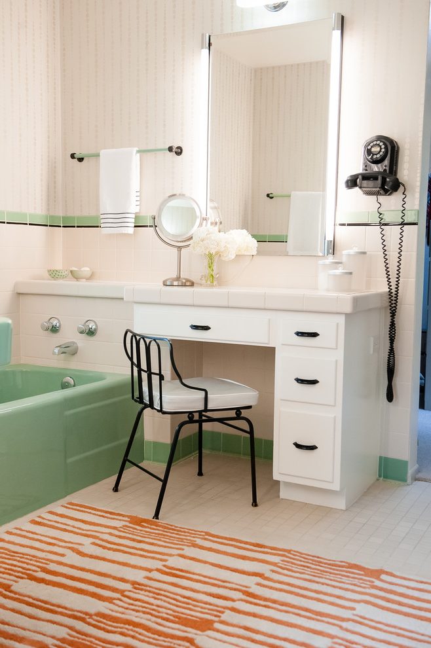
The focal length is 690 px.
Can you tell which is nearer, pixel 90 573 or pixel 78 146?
pixel 90 573

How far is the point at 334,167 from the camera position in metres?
3.22

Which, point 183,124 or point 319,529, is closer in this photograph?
point 319,529

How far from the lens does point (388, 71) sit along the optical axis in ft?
10.1

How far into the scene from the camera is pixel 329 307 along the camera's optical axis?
266cm

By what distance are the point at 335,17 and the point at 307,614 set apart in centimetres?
253

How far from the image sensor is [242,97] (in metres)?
3.37

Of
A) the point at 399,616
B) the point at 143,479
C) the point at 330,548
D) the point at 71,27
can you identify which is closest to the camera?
the point at 399,616

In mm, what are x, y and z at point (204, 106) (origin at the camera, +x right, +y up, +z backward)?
(-55, 1100, -3484)

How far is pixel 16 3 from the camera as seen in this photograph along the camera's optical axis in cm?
354

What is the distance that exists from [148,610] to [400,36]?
255 cm

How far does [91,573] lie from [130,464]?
43.9 inches

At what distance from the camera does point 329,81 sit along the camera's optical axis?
318 cm

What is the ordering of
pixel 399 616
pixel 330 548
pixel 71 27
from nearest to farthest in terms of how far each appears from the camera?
pixel 399 616 < pixel 330 548 < pixel 71 27

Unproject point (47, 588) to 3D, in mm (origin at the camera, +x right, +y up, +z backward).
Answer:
(-506, -796, -2078)

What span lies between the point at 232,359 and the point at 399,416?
0.88m

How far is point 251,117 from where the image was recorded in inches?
132

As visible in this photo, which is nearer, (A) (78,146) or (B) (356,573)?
(B) (356,573)

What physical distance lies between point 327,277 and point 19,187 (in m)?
1.73

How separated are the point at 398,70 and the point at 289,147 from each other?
0.59m

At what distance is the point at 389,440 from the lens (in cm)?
319

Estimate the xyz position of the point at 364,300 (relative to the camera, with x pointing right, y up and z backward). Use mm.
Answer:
(599, 94, -2775)

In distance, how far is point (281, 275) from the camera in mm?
3377
